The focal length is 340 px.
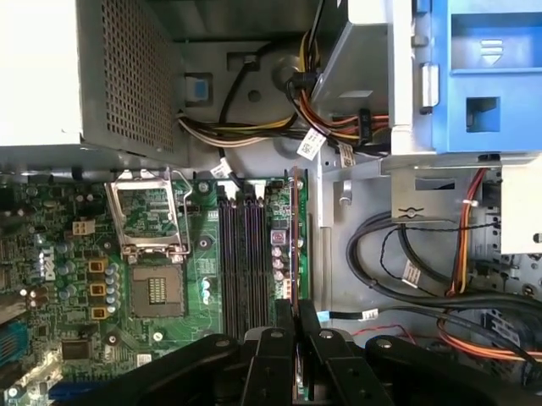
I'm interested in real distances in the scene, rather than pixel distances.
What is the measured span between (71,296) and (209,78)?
0.204 m

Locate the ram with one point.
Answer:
(295, 228)

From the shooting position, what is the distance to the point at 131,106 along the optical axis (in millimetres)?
157

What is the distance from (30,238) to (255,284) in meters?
0.179

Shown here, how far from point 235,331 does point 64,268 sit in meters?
0.139

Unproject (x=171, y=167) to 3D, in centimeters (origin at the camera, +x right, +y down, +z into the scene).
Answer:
(-7.0, -2.7, 23.4)

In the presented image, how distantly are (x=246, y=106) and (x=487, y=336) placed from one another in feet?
0.778

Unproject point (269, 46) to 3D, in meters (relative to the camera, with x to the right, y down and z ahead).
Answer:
(-0.001, -0.124, 0.258)

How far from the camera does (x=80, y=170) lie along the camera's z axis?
0.256 meters

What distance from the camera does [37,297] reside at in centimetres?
26.1

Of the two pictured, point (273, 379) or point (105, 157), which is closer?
point (273, 379)

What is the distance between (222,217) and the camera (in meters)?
0.253

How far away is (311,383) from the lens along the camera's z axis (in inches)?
4.44

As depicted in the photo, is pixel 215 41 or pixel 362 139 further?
pixel 215 41

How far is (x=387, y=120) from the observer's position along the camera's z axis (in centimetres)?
24.0

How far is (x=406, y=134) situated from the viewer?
11.2 cm

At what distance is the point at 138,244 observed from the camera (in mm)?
254

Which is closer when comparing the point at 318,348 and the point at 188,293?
the point at 318,348
